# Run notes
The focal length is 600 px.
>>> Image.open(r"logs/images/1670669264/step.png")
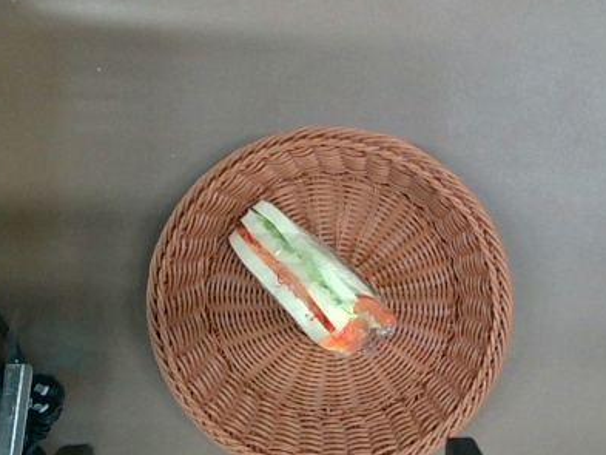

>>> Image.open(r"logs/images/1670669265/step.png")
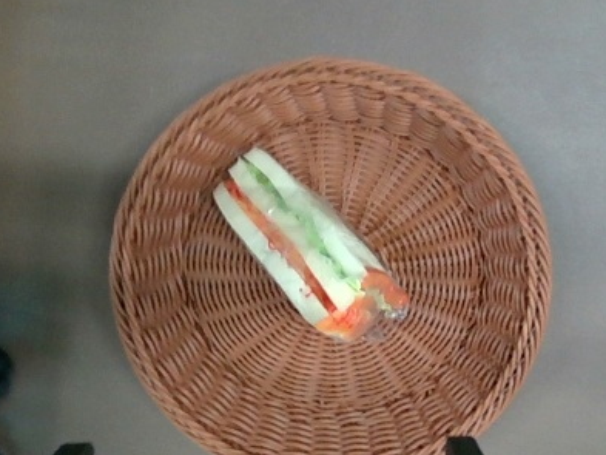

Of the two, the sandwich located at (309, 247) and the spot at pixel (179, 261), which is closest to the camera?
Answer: the sandwich located at (309, 247)
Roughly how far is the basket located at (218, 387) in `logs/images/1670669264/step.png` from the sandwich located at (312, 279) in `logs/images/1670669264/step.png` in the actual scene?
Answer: 15.8 cm
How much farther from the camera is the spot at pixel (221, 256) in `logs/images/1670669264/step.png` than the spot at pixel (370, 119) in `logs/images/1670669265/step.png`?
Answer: 11.0 cm
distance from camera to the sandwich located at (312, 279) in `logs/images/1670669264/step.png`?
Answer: 43.2 cm
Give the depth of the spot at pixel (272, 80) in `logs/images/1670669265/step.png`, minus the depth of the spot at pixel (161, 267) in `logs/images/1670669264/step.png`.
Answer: -10.7 cm
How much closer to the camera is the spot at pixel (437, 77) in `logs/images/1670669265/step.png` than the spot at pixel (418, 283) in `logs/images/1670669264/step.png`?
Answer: 9.0 cm
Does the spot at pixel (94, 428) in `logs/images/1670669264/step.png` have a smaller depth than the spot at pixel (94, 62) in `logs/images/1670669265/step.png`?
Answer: no
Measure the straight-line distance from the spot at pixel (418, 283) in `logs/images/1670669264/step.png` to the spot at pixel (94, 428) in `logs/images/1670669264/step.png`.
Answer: 32.8 cm
